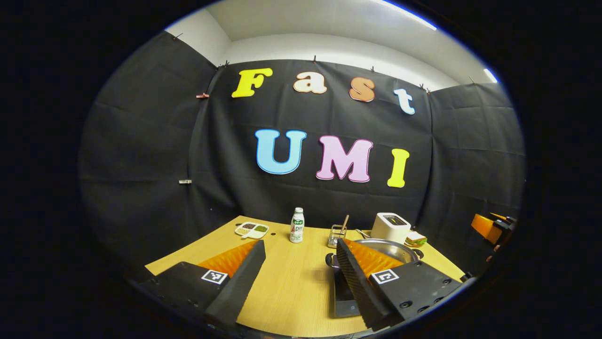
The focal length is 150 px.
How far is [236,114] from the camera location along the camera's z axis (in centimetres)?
96.1

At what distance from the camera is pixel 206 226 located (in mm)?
906

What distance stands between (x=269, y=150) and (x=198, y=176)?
1.919ft

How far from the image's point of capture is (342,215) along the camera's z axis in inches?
36.45

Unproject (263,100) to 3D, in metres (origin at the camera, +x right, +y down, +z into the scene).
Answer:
(-0.267, -0.587, 0.949)

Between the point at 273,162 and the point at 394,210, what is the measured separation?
3.128ft

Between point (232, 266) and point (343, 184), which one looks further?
point (343, 184)

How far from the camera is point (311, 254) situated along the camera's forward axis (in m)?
0.570

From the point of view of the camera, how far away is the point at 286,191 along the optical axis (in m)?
0.949

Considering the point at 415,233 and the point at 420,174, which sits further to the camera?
the point at 420,174

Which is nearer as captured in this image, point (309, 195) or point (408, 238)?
point (408, 238)

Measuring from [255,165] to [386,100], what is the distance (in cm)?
110.0

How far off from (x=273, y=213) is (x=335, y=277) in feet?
2.145

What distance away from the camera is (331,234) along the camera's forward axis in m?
0.659

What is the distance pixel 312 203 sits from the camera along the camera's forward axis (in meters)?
0.937

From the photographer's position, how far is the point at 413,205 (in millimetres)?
902

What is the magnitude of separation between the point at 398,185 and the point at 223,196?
1239 millimetres

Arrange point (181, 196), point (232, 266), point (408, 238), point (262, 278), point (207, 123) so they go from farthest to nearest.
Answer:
point (207, 123) > point (181, 196) > point (408, 238) > point (262, 278) > point (232, 266)

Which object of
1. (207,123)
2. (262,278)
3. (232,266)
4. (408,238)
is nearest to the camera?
(232,266)

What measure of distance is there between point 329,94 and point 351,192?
0.774m

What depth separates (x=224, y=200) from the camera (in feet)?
3.128

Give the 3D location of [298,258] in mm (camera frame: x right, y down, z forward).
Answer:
(-6, 409, 534)

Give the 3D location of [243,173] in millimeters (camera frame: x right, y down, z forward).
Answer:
(-374, 5, 949)
